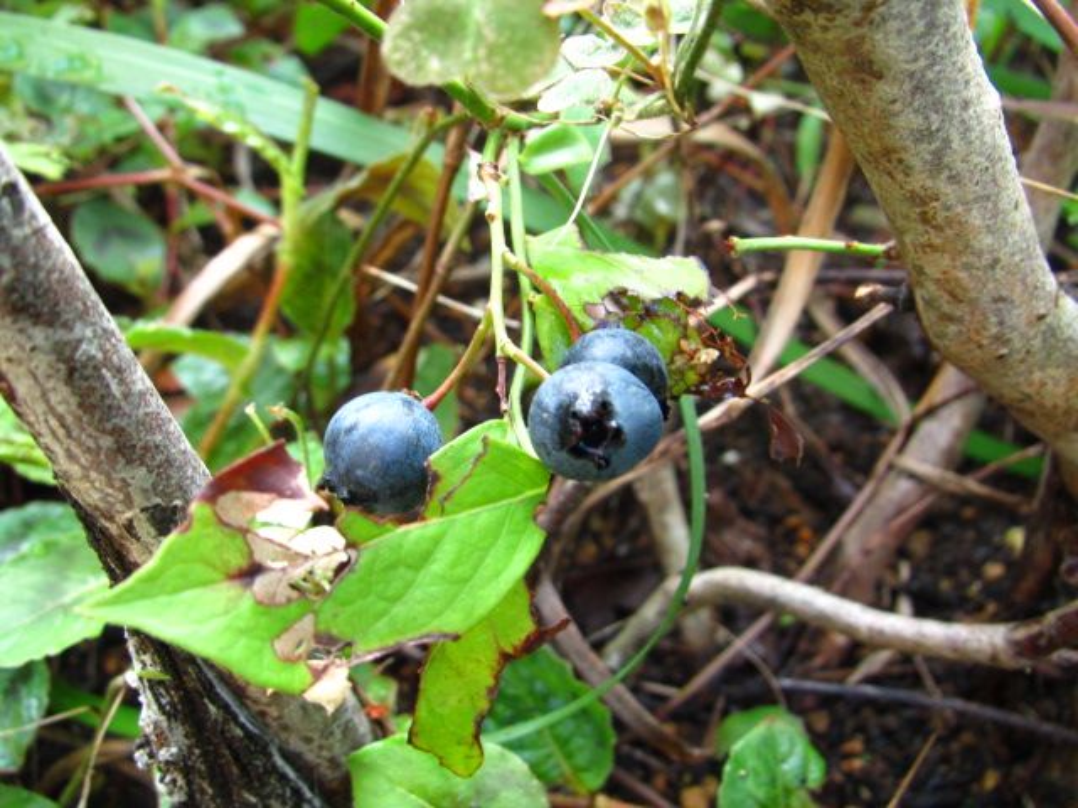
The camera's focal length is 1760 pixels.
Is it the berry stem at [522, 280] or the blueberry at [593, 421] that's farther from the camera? The berry stem.
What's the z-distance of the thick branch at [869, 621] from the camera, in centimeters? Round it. Roughly 18 cm.
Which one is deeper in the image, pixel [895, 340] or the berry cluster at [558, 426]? Pixel [895, 340].
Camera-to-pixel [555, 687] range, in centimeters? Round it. Roughly 19 cm.
